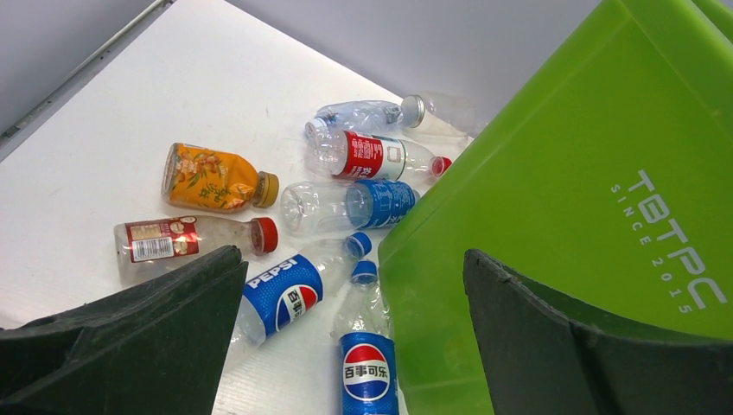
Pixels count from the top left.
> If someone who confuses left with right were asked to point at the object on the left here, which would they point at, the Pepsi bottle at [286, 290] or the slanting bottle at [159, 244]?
the Pepsi bottle
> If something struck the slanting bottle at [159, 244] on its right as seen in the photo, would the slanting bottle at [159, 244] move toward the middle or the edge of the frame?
the edge
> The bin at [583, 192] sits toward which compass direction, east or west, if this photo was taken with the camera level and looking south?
west
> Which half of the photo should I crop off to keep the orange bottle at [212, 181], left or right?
right
